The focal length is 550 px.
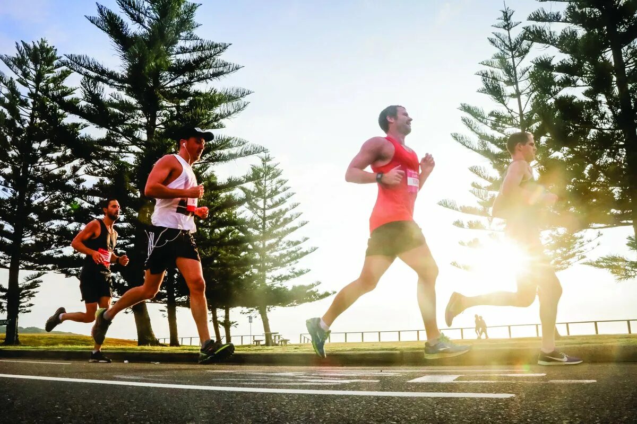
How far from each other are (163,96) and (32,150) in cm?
801

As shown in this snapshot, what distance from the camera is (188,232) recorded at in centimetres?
460

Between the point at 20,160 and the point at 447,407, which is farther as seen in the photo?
the point at 20,160

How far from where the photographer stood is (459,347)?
389cm

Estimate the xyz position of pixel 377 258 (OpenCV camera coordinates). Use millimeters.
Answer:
(417, 334, 3928)

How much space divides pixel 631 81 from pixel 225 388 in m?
16.9

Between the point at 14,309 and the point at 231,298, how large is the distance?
10689 millimetres

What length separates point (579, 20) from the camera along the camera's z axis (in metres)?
16.7

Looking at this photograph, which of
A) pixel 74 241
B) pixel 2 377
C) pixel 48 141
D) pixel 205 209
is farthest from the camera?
pixel 48 141

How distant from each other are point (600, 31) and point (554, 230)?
24.1 ft

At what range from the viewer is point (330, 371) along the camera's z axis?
5.29 metres

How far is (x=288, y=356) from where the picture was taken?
752cm

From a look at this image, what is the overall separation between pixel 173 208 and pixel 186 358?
15.4ft

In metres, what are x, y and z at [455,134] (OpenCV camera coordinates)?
(5.21, -2.94, 21.05)

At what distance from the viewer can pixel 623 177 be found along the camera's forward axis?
16203mm

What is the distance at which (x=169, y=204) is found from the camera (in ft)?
14.9

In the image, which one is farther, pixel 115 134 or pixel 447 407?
pixel 115 134

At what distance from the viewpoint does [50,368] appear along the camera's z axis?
16.6 feet

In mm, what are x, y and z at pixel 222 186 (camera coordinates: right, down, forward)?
(-3804, -1001, 21922)

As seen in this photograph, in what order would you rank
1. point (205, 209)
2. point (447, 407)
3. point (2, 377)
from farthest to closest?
point (205, 209) > point (2, 377) > point (447, 407)

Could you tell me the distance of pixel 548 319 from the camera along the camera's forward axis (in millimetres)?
4582

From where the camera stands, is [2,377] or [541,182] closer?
[2,377]

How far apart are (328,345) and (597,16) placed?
495 inches
